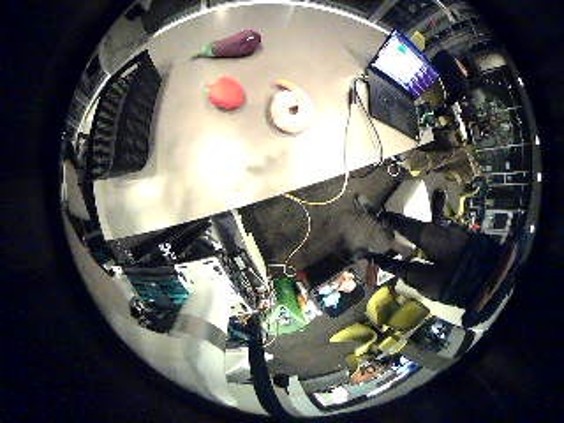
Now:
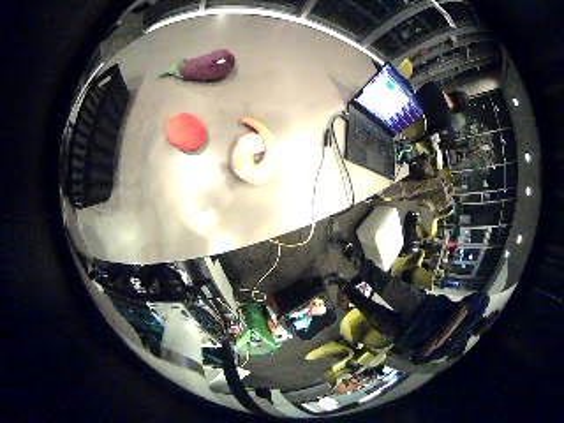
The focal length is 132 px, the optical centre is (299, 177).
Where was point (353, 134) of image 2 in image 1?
[375, 94]
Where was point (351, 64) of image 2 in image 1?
[363, 36]
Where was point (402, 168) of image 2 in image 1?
[426, 132]
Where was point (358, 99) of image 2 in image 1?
[375, 64]
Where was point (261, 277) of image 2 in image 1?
[293, 251]
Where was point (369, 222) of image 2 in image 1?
[397, 196]
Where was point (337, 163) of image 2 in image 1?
[363, 119]
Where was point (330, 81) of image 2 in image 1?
[346, 51]
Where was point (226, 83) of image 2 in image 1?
[254, 57]
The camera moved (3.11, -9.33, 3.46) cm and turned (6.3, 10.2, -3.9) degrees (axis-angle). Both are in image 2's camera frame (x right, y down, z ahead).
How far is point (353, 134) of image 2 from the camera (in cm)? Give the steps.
Match in image 1: (375, 94)
Lens distortion: too large to triangulate
Estimated depth ≈ 46.4 cm
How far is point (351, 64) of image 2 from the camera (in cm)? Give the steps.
Match in image 1: (363, 36)
Lens distortion: too large to triangulate
Estimated depth ≈ 58.0 cm
